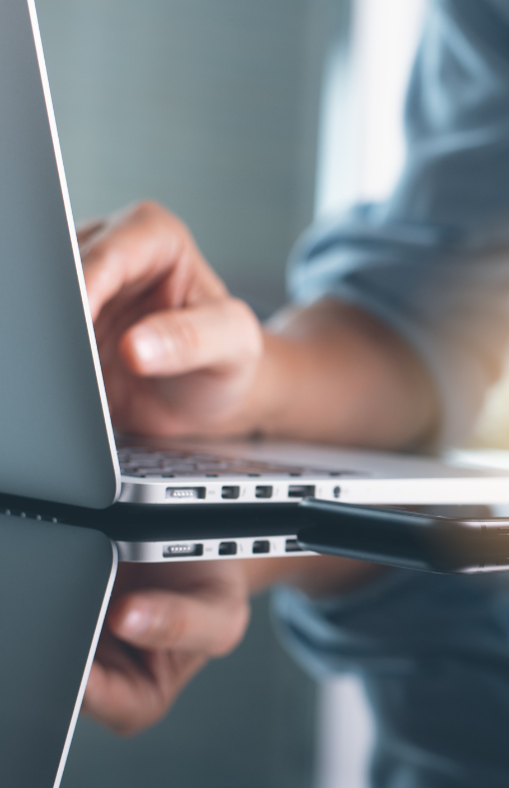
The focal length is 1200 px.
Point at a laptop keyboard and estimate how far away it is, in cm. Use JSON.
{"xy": [202, 465], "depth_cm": 54.8}
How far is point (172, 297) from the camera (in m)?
0.712
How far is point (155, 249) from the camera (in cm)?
67.3
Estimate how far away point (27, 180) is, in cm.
46.1
